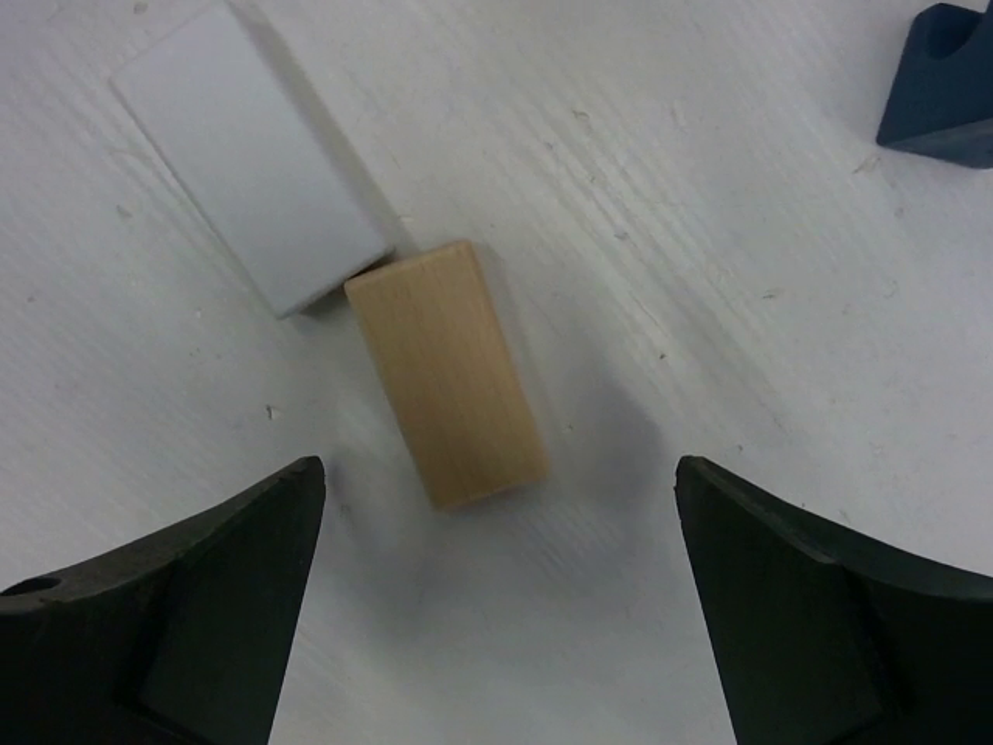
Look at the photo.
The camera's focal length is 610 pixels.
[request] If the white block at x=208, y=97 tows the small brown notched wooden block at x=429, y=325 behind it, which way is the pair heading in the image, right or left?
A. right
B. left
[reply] B.
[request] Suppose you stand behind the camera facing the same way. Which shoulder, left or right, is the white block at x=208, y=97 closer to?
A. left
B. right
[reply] A.
